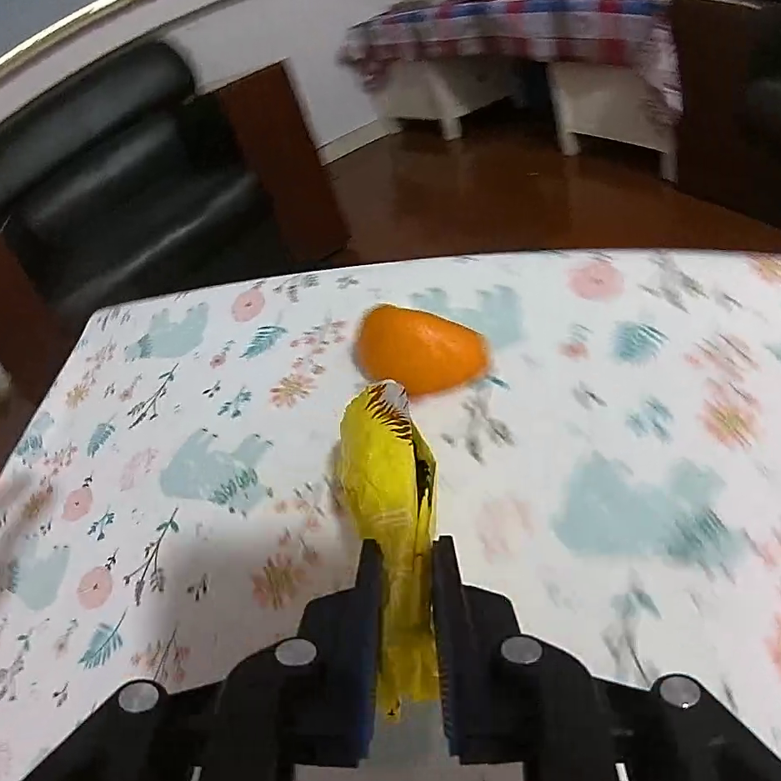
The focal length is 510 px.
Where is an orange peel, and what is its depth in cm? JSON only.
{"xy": [422, 348], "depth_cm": 19.2}
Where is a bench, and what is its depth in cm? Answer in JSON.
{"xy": [703, 527], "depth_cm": 13.8}
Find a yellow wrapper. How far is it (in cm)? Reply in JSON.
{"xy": [387, 476], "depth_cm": 12.6}
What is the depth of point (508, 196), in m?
1.295
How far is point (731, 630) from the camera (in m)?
0.116
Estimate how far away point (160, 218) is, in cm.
97.7
